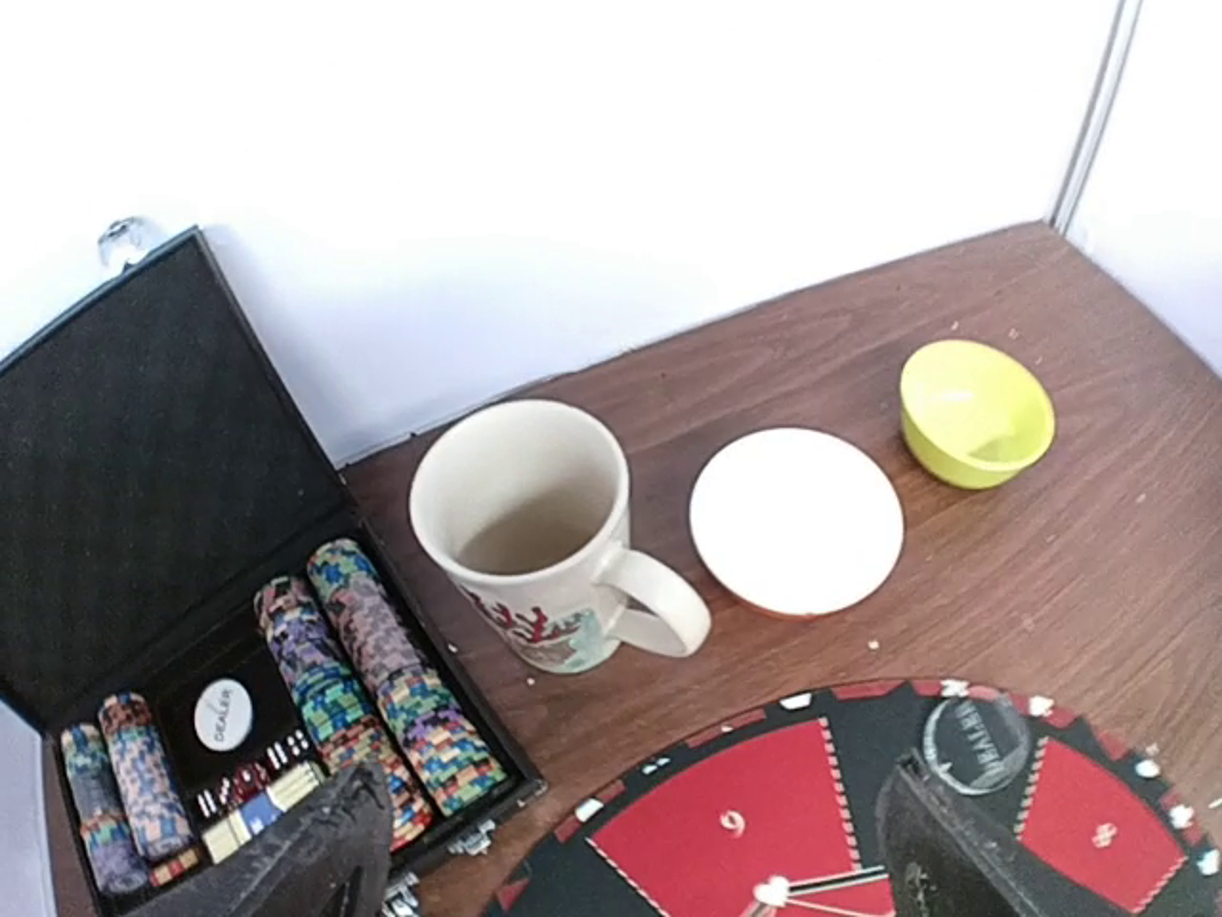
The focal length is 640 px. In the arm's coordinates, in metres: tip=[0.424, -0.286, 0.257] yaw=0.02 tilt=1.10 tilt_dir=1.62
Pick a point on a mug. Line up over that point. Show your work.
Mug: at (520, 491)
Going straight down, the gripper lands at: (668, 875)
Offset right in the image ≈ -0.069 m
Offset up in the image ≈ 0.176 m
Image right, in the arm's axes = (cos(yaw), sin(yaw)) = (cos(0.02), sin(0.02)) = (1.000, 0.020)
Image up, in the arm's axes = (-sin(yaw), cos(yaw)) = (-0.020, 1.000)
Move = offset right * image right + offset up * image up = -0.069 * (1.000, 0.020) + 0.176 * (-0.020, 1.000) = (-0.073, 0.175) m
New position = tip + move = (0.424, -0.286) + (-0.073, 0.175) = (0.351, -0.111) m
Distance to move = sqrt((-0.073)^2 + 0.175^2) = 0.190 m
Lined up already (within 0.02 m)? 0.190 >= 0.02, so no
